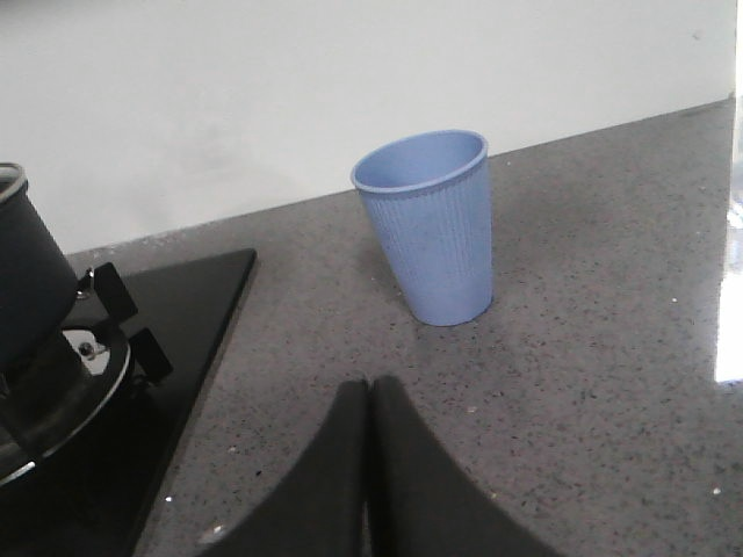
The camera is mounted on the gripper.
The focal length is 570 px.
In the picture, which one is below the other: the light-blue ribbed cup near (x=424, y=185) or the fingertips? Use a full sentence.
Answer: In the picture, the fingertips are below the light-blue ribbed cup near (x=424, y=185).
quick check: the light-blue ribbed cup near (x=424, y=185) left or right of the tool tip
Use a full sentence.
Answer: Relative to the end effector, the light-blue ribbed cup near (x=424, y=185) falls on the right.
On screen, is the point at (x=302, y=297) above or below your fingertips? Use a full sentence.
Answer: In the picture, the point at (x=302, y=297) is above the fingertips.
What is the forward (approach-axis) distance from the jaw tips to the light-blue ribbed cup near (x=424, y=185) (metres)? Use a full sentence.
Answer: Measured along the approach axis, the fingertips are short of the light-blue ribbed cup near (x=424, y=185) by 0.192 metres.
